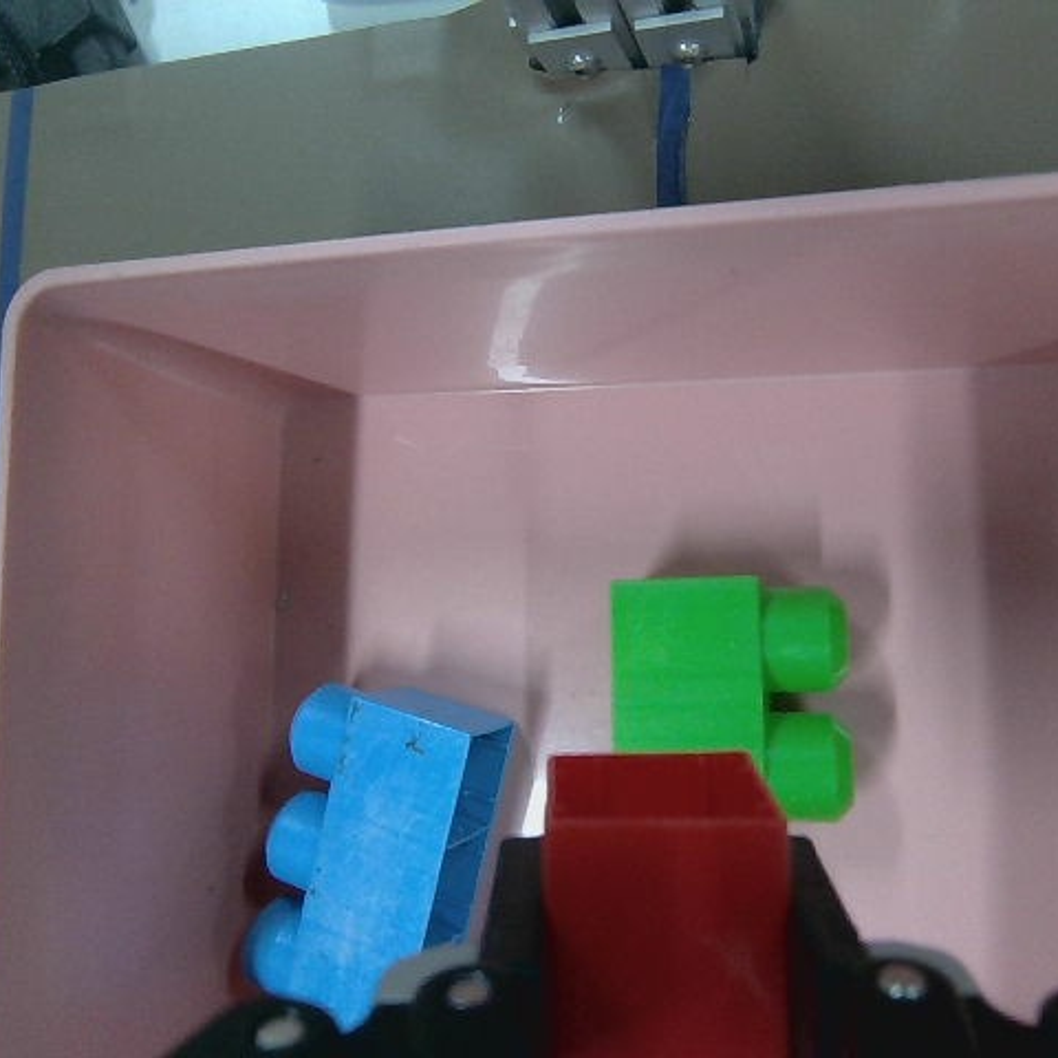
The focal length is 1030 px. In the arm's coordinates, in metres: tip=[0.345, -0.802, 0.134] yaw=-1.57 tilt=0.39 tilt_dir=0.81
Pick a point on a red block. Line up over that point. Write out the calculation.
Red block: pixel (666, 849)
Where the gripper would land: (655, 898)
Error right in the image ≈ 0.008 m
Error up in the image ≈ 0.012 m
Image right, in the arm's axes = (cos(yaw), sin(yaw)) = (cos(-1.57), sin(-1.57)) = (0.001, -1.000)
Image up, in the arm's axes = (-sin(yaw), cos(yaw)) = (1.000, 0.001)
Move = error right × image right + error up × image up = 0.008 × (0.001, -1.000) + 0.012 × (1.000, 0.001) = (0.012, -0.008) m
Goal = tip + move = (0.345, -0.802) + (0.012, -0.008) = (0.357, -0.810) m
Length of the move = √(0.012² + (-0.008)²) = 0.014 m
Lined up before the move (within 0.02 m)? 0.014 < 0.02, so yes
